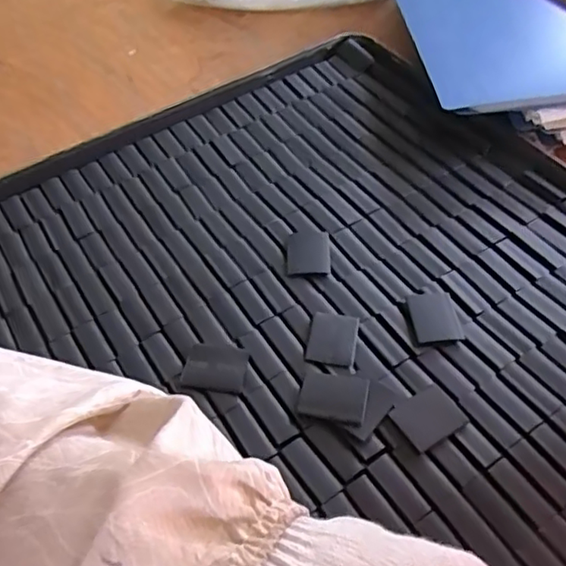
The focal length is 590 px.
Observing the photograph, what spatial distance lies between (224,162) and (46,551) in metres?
0.286

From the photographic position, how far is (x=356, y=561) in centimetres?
18.6

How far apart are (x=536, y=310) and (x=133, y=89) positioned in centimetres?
37.8

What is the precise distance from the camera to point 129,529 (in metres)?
0.186

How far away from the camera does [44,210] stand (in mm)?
407

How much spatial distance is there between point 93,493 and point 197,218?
0.721 feet

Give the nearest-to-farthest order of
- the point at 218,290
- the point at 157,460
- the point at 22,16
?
the point at 157,460 < the point at 218,290 < the point at 22,16

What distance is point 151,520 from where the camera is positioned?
188mm

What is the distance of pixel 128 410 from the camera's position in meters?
0.267

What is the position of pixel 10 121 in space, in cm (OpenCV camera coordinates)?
(-24.0, -14.2, 51.4)

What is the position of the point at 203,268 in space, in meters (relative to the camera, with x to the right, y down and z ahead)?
(-0.050, -0.009, 0.370)

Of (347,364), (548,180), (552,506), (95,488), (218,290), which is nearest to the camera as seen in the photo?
(95,488)

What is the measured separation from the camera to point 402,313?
34.1cm

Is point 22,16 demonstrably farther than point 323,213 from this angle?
Yes

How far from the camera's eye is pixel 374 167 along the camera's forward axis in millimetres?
420

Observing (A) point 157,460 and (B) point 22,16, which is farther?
(B) point 22,16

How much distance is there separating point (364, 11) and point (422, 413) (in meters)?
0.419

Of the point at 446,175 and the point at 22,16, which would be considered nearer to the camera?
the point at 446,175

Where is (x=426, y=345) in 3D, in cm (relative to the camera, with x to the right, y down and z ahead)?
(7.9, 3.4, 32.6)

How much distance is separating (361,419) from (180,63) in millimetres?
379

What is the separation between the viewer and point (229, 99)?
46.7cm

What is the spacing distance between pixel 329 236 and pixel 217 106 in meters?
0.164

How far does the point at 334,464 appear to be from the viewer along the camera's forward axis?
0.289 meters
